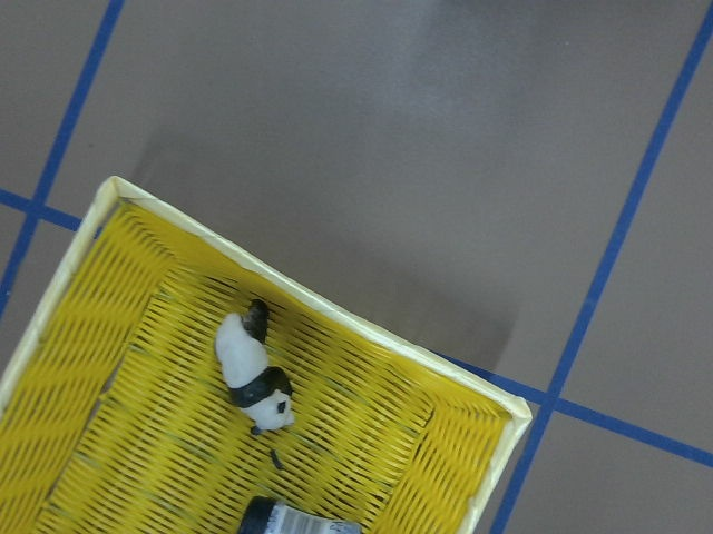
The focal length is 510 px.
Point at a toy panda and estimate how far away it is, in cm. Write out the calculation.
Position in the image: (261, 388)
Endpoints: (237, 314), (272, 430)
Apparent size = √((272 − 237)² + (430 − 314)²) = 121 px
Physical size ≈ 7.9 cm
Distance = focal length × physical size / apparent size = 510 × 7.9 / 121 = 33.3 cm
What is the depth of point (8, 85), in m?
0.35
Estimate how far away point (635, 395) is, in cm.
36.8
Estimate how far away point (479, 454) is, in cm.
28.2
